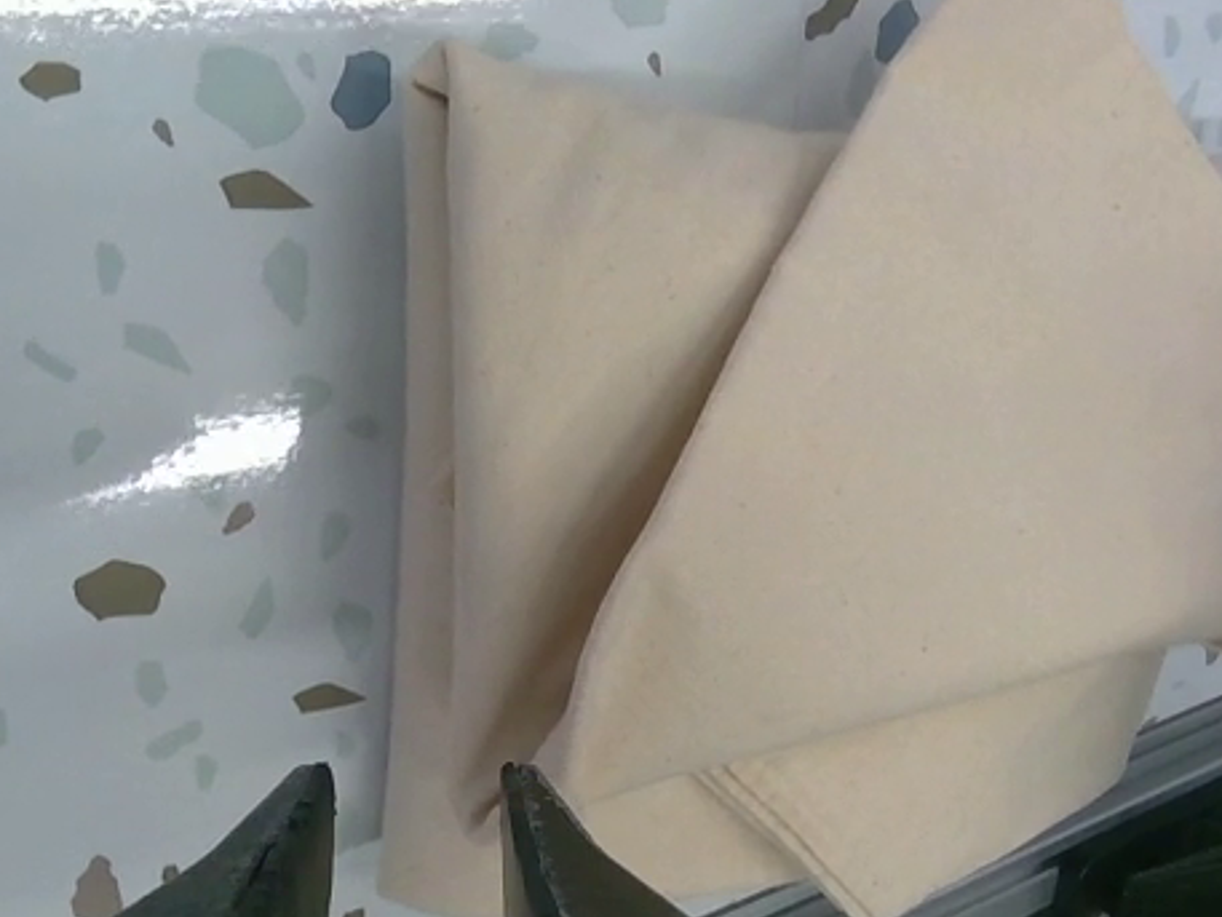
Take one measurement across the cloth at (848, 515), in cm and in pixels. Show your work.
Actual size ≈ 18.8 cm
Edge pixels: (846, 910), (851, 134)
Size in pixels = √((851 − 846)² + (910 − 134)²) = 776 px
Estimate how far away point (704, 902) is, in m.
0.36
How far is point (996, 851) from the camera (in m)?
0.30
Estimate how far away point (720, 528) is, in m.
0.21
